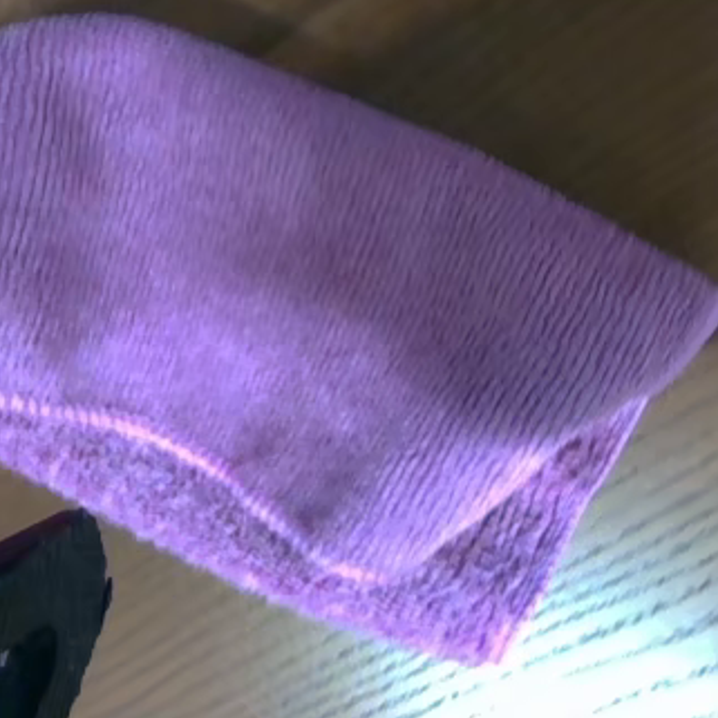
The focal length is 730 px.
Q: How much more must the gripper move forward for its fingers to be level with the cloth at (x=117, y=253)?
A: That'd be 7.6cm.
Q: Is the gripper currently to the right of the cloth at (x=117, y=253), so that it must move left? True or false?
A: True.
